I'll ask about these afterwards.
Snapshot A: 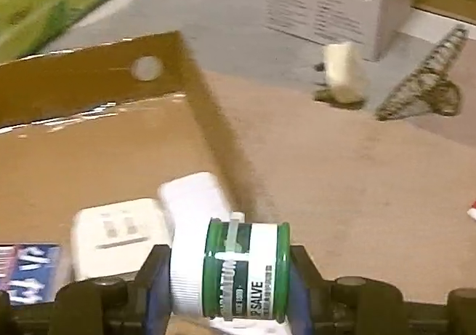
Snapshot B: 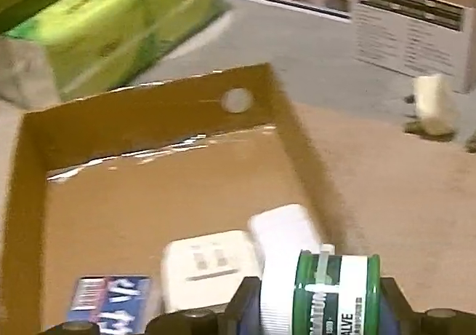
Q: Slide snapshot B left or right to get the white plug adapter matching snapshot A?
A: left
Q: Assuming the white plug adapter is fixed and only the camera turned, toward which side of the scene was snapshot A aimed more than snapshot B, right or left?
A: right
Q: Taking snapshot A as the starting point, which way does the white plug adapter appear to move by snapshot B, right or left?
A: right
